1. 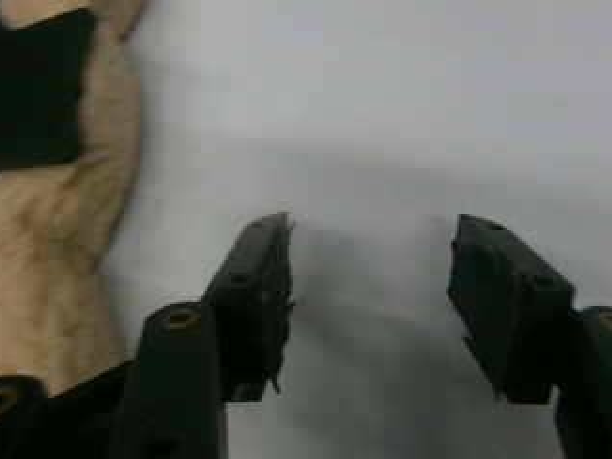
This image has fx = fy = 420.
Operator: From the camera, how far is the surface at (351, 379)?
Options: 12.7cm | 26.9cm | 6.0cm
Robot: 12.7cm
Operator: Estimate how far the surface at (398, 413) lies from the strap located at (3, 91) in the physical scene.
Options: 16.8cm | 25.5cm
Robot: 16.8cm
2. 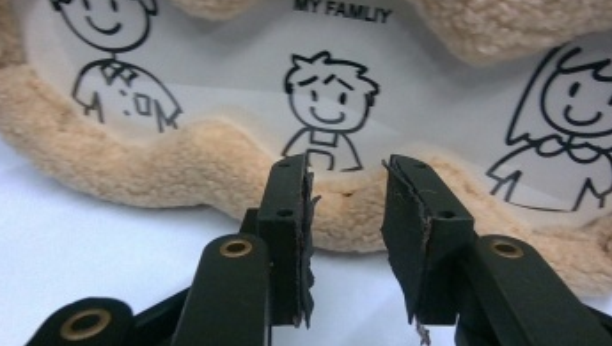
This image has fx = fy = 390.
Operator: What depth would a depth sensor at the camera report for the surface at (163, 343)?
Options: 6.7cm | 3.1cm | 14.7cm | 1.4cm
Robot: 6.7cm
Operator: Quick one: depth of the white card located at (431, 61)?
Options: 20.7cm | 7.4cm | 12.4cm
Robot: 12.4cm
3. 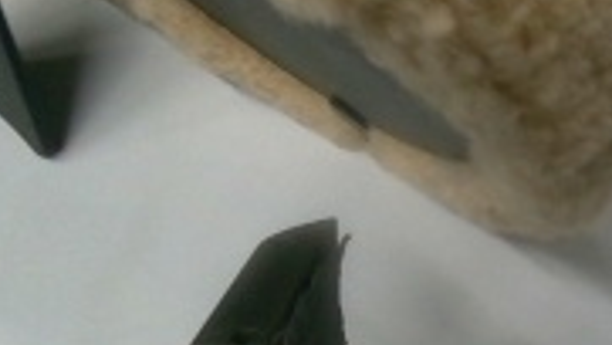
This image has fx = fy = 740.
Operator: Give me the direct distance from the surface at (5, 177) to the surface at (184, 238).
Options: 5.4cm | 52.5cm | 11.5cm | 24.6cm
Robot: 5.4cm
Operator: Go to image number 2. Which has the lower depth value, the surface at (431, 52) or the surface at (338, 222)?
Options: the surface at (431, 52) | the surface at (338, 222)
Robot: the surface at (431, 52)
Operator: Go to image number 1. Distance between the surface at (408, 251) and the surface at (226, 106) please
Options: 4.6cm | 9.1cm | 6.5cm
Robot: 9.1cm
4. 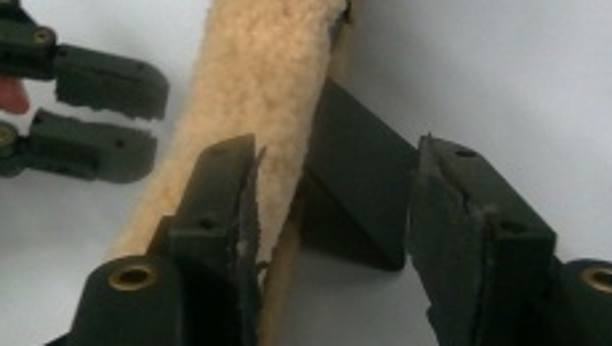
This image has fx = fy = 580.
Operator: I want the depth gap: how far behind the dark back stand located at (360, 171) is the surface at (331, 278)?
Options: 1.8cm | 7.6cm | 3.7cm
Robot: 3.7cm
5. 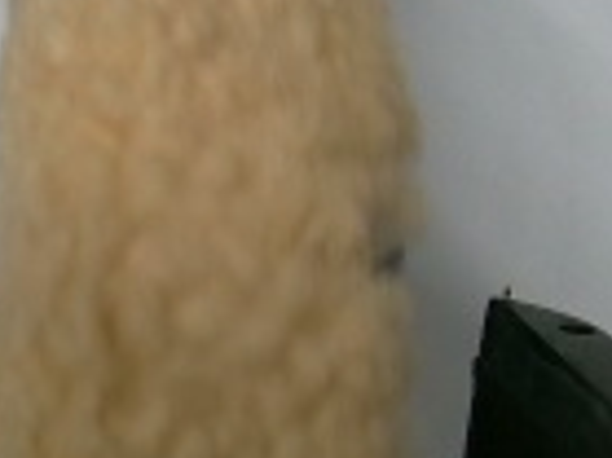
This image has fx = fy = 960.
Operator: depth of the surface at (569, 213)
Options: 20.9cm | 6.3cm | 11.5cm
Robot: 20.9cm
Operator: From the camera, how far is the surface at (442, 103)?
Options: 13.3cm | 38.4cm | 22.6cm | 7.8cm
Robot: 22.6cm
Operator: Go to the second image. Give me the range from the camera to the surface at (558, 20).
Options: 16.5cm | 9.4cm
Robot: 9.4cm
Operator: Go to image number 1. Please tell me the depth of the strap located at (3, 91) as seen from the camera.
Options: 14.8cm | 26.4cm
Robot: 14.8cm
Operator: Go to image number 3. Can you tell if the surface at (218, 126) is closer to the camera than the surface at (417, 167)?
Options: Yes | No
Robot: No
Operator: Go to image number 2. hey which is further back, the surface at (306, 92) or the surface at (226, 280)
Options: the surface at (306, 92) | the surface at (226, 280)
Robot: the surface at (306, 92)
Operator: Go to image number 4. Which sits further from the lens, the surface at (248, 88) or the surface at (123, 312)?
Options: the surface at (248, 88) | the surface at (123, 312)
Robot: the surface at (248, 88)
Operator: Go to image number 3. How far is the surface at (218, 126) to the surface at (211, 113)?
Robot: 0.5cm
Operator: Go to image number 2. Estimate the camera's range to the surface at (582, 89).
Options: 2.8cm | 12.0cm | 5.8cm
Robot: 12.0cm
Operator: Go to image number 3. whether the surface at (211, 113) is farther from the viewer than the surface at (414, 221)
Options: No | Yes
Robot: Yes
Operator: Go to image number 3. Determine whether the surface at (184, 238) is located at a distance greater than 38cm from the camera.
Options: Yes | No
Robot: No
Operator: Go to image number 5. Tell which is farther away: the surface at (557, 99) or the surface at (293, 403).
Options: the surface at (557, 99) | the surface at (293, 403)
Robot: the surface at (557, 99)
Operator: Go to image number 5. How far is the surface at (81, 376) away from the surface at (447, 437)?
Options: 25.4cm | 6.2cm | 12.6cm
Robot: 12.6cm
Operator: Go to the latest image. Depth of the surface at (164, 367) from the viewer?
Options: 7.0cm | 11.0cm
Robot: 7.0cm
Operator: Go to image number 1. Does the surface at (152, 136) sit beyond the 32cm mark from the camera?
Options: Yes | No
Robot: No
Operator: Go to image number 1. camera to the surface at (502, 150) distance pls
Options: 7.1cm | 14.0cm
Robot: 14.0cm
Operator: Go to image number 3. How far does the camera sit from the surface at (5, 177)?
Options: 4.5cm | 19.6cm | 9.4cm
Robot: 19.6cm
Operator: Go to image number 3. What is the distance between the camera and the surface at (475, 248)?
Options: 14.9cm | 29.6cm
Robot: 14.9cm
